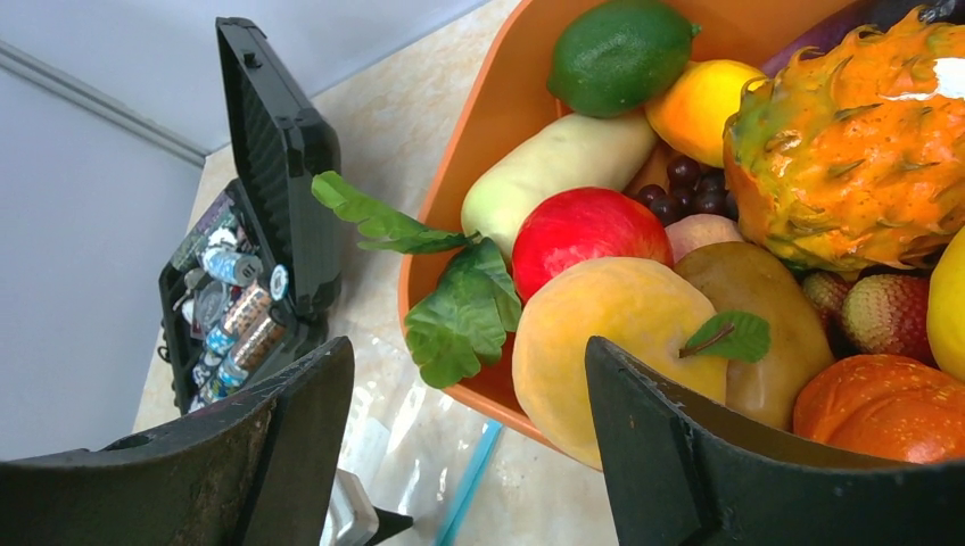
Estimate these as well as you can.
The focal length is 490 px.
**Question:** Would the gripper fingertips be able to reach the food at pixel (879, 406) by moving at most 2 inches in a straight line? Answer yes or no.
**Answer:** no

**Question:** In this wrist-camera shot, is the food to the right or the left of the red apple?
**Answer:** right

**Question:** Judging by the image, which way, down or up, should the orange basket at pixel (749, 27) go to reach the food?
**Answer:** down

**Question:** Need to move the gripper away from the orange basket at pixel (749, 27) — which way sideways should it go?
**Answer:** left

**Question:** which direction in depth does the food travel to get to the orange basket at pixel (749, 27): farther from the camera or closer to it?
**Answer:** farther

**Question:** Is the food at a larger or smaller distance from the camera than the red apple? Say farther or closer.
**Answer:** closer

